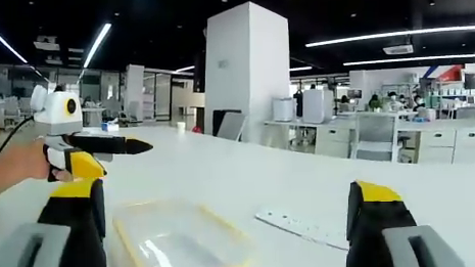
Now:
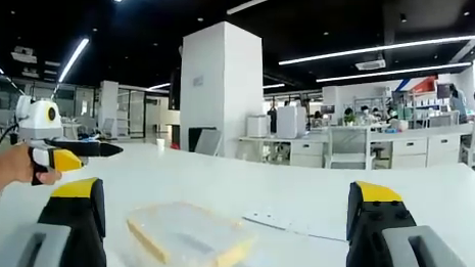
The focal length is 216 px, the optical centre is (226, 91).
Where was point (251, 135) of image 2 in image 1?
[277, 119]
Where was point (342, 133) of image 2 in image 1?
[369, 120]
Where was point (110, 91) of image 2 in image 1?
[136, 75]
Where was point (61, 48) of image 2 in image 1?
[84, 35]
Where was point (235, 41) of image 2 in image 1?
[261, 22]
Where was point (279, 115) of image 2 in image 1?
[305, 98]
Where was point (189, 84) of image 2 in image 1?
[214, 67]
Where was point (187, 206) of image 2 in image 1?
[187, 205]
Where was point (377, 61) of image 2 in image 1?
[405, 46]
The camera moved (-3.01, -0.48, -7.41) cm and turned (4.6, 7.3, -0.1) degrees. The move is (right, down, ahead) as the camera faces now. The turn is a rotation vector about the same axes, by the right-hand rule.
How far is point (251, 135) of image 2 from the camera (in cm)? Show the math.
Same point in image 1: (277, 119)
Lens distortion: small
With the camera's turn undone = (277, 119) rotated by (-4.6, -7.3, 0.1) degrees = (249, 136)
Shift in x = 249 - 251 = -2 px, too small to triangulate
Estimated depth: about 291.4 cm
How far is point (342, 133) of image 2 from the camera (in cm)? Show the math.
Same point in image 1: (369, 120)
Lens distortion: too large to triangulate
Estimated depth: about 194.9 cm
